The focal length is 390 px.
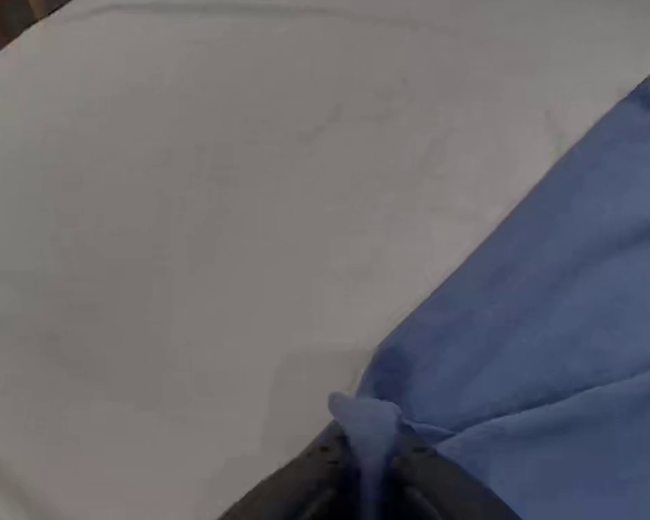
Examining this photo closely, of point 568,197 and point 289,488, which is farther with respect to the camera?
point 568,197

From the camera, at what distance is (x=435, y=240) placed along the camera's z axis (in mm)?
186

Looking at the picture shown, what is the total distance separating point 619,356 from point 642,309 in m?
0.032

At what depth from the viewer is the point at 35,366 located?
163mm

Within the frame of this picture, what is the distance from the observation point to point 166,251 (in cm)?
19.6

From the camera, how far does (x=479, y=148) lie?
0.731ft

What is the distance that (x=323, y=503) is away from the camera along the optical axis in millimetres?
75

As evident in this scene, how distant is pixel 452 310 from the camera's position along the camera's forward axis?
0.160m

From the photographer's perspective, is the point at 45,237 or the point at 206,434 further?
the point at 45,237

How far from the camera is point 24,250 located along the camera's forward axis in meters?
0.208

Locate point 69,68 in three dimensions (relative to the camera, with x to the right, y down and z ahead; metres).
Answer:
(-0.305, -0.219, 0.366)

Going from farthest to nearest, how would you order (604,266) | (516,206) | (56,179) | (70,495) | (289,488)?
(56,179) > (516,206) > (604,266) > (70,495) > (289,488)

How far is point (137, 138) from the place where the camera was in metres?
0.258

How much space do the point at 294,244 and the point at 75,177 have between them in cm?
17.8

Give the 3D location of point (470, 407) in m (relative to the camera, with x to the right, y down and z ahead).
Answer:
(0.053, 0.056, 0.134)

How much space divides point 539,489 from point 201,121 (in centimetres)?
28.7

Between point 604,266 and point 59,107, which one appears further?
point 59,107

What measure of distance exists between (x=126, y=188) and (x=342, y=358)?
6.83 inches

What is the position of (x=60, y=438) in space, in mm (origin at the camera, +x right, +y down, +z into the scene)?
(-122, 79, 142)

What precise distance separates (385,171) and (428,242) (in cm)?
5.3

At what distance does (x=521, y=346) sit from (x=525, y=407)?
0.091ft

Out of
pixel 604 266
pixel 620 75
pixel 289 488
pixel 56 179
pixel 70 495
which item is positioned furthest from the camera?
pixel 620 75

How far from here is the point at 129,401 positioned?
0.497 feet
